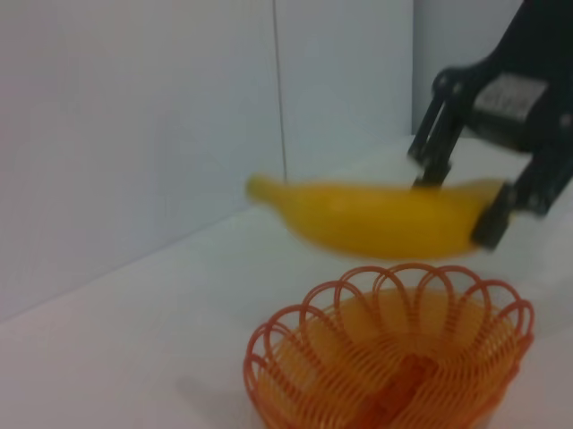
1. Point to a white wall, then give the depth in inches.
column 135, row 133, 19 in
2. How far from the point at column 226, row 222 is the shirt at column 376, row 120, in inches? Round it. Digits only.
can't see any shirt
3. Locate the basket and estimate the distance from the camera (inches).
column 394, row 357, 13 in
